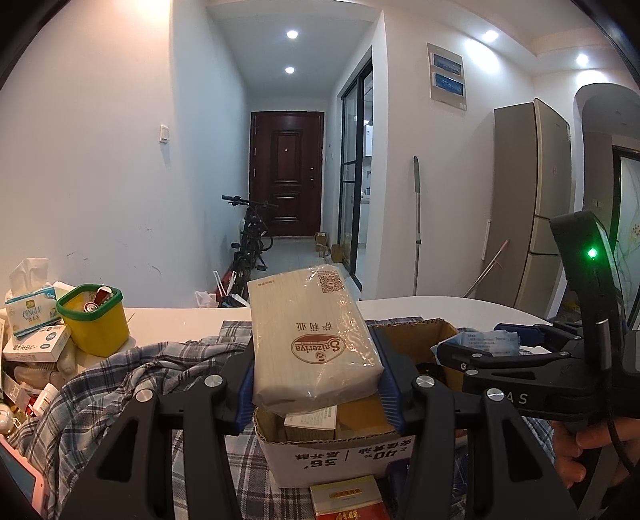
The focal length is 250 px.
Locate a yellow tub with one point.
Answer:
[94, 320]

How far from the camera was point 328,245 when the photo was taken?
11.430 feet

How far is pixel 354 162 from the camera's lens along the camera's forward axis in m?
2.368

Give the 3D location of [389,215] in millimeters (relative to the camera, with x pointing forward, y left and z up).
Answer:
(1467, -433, 341)

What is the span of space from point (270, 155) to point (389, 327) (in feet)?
13.017

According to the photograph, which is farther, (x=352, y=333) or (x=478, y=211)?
(x=478, y=211)

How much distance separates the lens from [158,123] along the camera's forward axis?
0.847 m

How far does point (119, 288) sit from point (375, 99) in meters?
1.847

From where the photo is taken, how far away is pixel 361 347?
3.80 inches

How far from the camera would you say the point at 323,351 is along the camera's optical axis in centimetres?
9.5

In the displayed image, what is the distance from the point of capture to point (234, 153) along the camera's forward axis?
8.360 feet

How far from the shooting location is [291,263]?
2.969 metres

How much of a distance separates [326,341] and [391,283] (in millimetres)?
1606

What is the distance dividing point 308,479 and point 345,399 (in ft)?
0.429

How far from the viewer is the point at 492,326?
1.341ft

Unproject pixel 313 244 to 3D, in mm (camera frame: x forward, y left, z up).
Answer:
(3803, 106, 402)

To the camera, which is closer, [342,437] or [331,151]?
[342,437]

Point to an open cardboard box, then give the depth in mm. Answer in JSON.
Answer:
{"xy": [340, 460], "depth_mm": 138}

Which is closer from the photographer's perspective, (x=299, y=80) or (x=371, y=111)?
(x=371, y=111)

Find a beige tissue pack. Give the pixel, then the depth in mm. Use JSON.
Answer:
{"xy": [312, 336], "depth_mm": 100}
